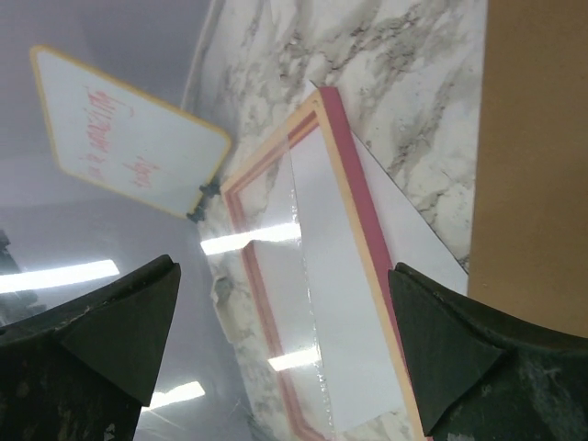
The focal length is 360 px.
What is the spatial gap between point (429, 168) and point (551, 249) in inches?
3.78

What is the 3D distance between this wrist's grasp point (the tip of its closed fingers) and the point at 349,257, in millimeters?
237

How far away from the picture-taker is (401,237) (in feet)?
1.003

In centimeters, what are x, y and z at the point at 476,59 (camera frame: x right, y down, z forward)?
(11.0, -10.0, 21.8)

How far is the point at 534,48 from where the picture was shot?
0.189 meters

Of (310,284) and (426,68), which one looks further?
(310,284)

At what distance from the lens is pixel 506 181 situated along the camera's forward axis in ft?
0.715

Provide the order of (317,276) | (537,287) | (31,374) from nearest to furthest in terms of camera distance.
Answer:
(31,374), (537,287), (317,276)

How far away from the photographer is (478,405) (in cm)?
8.0

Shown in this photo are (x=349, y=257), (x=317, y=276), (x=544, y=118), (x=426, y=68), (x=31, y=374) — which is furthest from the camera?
(x=317, y=276)

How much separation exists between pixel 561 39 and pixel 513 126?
4.6cm

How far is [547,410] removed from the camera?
2.41 inches

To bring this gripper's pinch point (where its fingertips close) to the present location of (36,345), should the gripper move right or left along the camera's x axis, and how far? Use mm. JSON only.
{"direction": "left", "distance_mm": 46}

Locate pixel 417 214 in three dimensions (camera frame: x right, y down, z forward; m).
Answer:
(0.096, -0.007, 0.285)

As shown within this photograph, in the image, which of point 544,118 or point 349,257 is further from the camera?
point 349,257

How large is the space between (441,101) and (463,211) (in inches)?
3.05

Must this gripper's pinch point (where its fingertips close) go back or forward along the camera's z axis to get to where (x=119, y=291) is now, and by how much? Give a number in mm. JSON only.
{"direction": "back", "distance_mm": 41}

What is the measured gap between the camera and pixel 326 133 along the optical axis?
0.329 metres

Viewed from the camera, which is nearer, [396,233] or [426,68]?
[426,68]

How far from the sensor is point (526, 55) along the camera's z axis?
0.193 metres

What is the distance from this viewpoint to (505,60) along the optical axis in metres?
0.202

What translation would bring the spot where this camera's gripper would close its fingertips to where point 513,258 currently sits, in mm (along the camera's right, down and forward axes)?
(142, 3, 76)

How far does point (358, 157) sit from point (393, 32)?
10.4cm

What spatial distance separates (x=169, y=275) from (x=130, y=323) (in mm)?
36

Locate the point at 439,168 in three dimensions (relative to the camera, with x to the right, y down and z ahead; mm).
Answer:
(103, -39, 258)

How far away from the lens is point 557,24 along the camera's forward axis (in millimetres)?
179

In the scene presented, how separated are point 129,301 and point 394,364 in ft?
0.952
